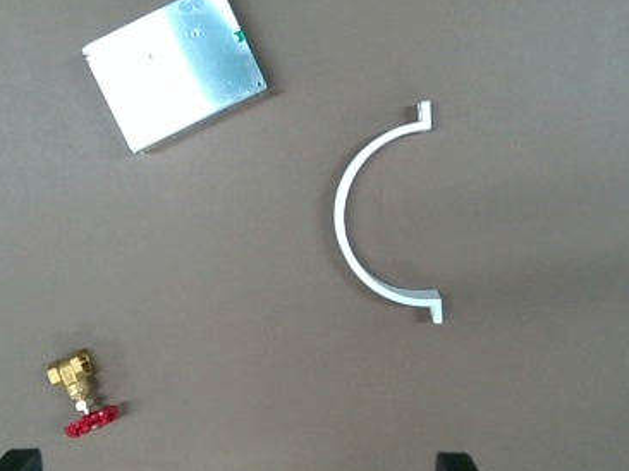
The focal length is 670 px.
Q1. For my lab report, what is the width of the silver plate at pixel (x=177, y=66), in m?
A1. Something like 0.13 metres.

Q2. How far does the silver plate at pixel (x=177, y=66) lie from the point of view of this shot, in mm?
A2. About 567 millimetres.

